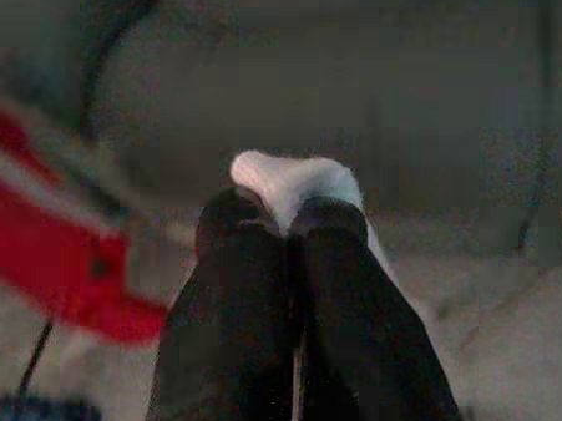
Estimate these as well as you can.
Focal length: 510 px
> Which is nearer in depth, point (229, 274) or point (375, 112)?
1: point (229, 274)
2: point (375, 112)
1
> Which is nearer in depth, point (350, 218) or point (510, 328)?
1: point (350, 218)
2: point (510, 328)
1
> Which is nearer in depth, point (420, 349) or point (29, 111)?
1: point (420, 349)
2: point (29, 111)
1
> Please estimate how far point (420, 349) lies from point (510, 328).
1: 76.2 centimetres
2: 107.2 centimetres
1
